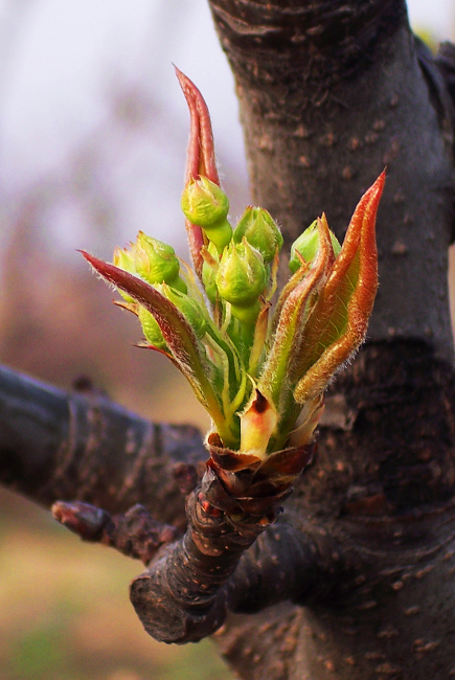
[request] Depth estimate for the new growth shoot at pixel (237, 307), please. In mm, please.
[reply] about 99 mm
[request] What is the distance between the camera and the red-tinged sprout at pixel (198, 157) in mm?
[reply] about 111 mm
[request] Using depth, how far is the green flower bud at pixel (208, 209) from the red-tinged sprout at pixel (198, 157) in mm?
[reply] about 12 mm
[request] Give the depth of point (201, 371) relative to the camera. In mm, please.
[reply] about 99 mm
